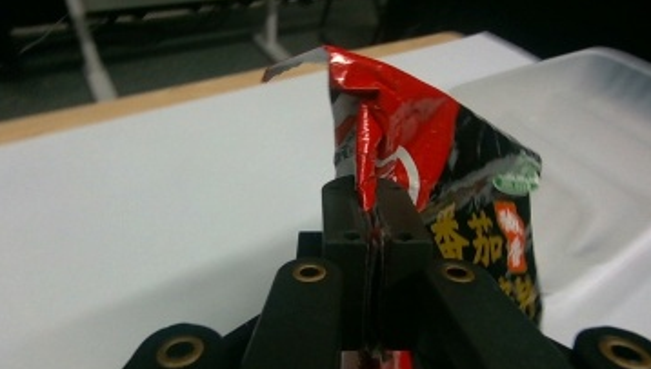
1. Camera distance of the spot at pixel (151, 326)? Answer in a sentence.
It's roughly 22.9 centimetres from the lens.
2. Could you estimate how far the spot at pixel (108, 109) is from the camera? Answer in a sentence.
The depth is 40.0 centimetres.
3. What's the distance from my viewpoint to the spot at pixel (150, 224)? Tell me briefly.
Around 28.5 centimetres.
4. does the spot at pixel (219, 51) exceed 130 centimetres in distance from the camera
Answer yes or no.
yes
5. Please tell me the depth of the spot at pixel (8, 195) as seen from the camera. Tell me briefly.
Estimated at 28.8 centimetres.
